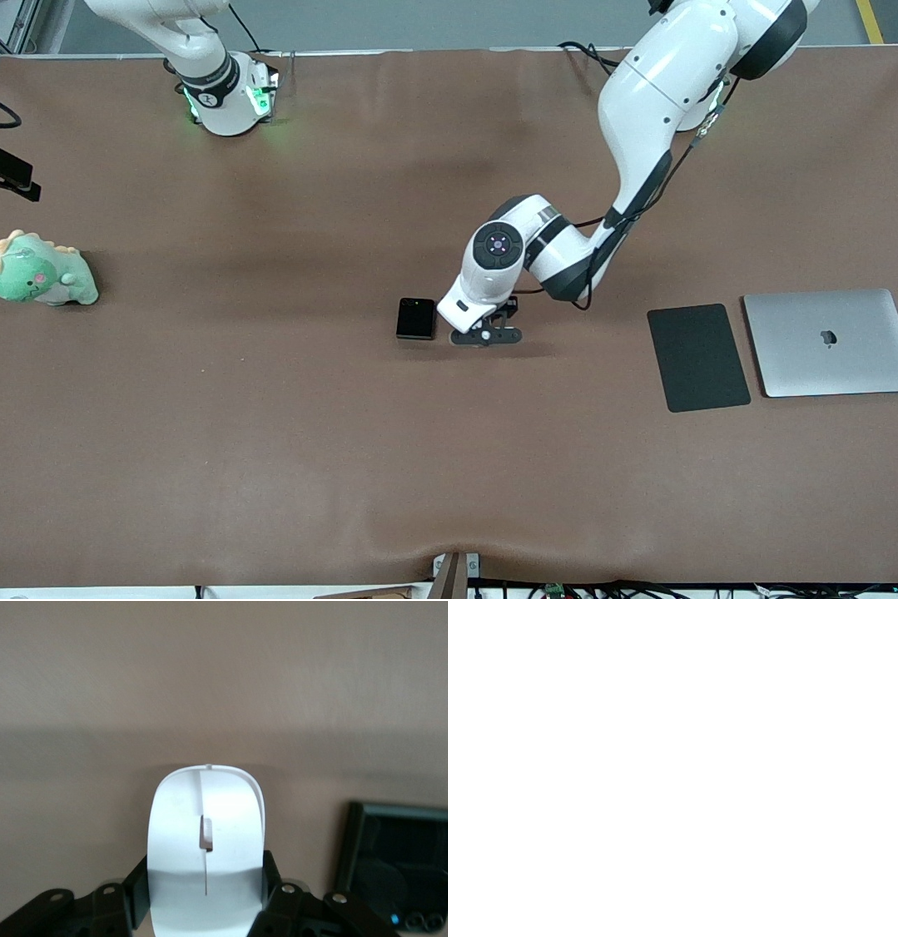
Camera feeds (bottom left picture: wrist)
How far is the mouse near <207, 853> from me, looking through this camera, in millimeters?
133 mm
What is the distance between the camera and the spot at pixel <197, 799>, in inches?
5.2 in
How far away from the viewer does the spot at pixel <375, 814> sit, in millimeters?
161 mm
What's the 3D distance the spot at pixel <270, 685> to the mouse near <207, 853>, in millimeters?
99 mm
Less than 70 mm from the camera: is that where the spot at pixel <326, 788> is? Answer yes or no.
No
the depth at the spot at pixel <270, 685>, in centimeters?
15.5 cm
